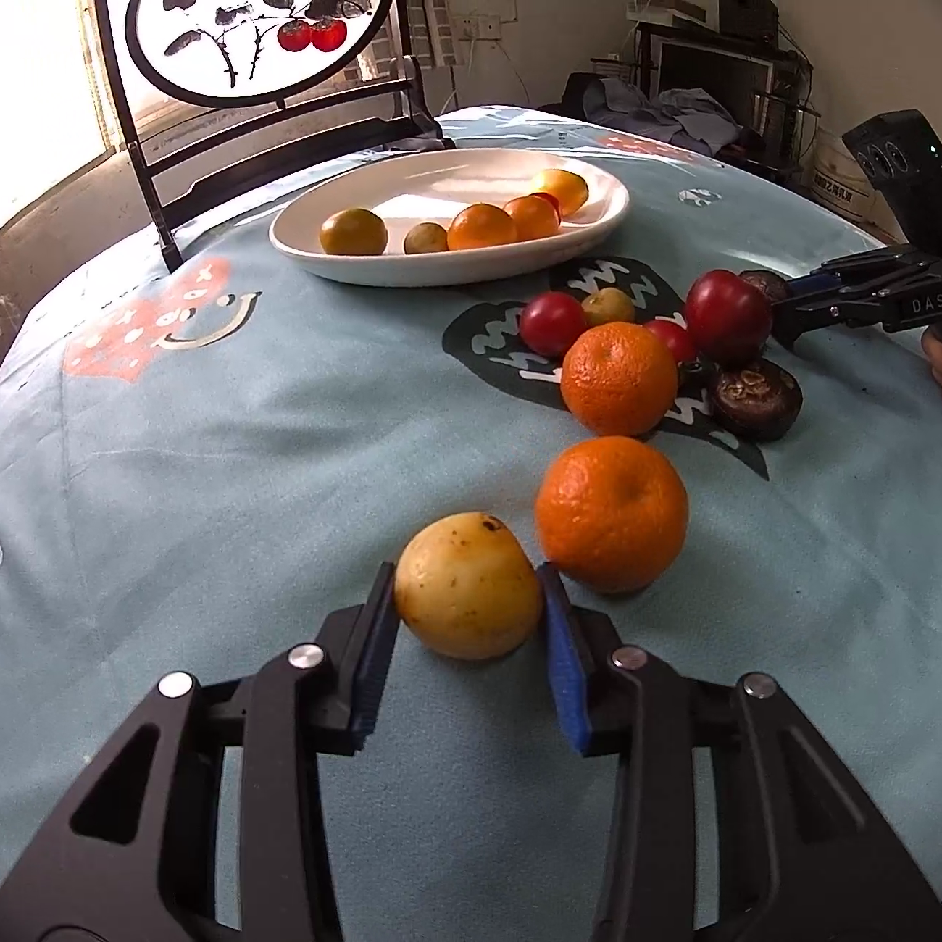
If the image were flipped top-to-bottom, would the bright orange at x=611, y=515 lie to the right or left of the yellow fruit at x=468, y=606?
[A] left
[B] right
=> B
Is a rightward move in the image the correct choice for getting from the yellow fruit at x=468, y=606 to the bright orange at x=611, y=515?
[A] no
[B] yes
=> B
